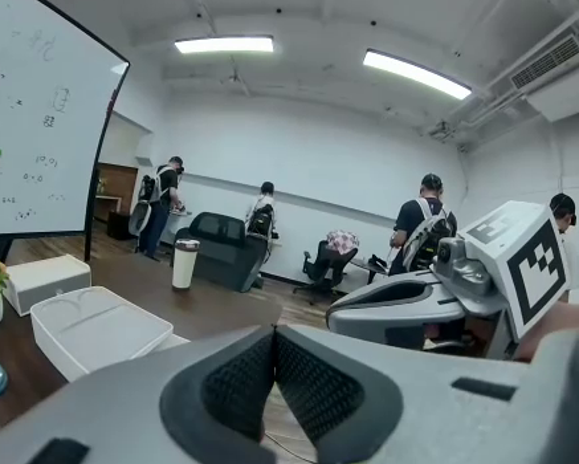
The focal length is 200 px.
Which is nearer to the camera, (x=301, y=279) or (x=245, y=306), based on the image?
(x=245, y=306)

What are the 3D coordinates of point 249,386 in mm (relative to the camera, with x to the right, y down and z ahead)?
(-17, 73, 79)

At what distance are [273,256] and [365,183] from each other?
1841mm

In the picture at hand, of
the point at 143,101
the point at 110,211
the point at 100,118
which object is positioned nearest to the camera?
the point at 100,118

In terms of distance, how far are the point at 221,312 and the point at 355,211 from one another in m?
2.811

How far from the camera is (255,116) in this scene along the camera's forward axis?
2999 mm

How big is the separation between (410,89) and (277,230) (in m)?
2.886

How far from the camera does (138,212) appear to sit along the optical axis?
2.214 metres

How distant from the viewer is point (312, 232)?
310.5 cm

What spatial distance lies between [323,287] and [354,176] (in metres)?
1.730

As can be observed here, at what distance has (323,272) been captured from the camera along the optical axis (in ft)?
8.573

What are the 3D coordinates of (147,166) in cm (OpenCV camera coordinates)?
(-268.5, -126.3, 315.9)

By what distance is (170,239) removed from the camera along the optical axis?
308.6 centimetres

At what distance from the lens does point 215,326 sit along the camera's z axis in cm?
53.1

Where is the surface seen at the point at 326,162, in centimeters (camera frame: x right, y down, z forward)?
(58.9, -108.2, 301.6)

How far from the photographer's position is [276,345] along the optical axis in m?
0.099

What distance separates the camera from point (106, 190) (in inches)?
123.58

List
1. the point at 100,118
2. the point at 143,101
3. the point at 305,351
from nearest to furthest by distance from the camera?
the point at 305,351, the point at 100,118, the point at 143,101

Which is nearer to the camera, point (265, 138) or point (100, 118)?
point (100, 118)

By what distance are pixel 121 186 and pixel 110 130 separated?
1153 mm

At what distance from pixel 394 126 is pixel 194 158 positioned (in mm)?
3434

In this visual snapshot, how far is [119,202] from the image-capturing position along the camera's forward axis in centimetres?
320.9
